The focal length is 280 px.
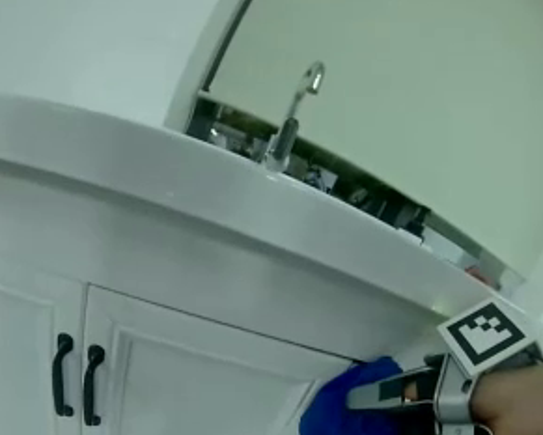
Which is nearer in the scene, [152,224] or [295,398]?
[152,224]

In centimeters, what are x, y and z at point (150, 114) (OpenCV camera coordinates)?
(-27.2, -24.5, 65.0)

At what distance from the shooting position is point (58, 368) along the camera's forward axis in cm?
21.8

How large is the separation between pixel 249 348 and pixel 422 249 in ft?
0.608

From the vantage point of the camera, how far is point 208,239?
233mm

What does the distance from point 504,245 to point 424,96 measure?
675 mm

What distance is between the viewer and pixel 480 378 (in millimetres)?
160

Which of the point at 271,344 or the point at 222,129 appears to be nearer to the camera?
the point at 271,344

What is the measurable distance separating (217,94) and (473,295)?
2.681 ft

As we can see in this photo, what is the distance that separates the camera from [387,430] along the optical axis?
203mm

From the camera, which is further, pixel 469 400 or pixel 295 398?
pixel 295 398

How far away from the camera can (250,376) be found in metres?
0.262

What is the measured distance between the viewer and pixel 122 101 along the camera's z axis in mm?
635

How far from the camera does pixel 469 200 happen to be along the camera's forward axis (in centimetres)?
93.0

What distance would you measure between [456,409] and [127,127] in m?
0.307

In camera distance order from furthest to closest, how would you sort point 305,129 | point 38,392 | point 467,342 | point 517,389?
1. point 305,129
2. point 38,392
3. point 467,342
4. point 517,389

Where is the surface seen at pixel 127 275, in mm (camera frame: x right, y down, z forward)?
(-125, 44, 229)

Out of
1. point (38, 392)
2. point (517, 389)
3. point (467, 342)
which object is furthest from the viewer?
point (38, 392)

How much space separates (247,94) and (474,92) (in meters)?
0.765

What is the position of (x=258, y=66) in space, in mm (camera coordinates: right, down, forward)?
(-40, -441, 833)

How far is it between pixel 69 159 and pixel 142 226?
0.075 meters

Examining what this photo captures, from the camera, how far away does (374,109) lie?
2.869ft

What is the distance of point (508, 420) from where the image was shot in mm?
128
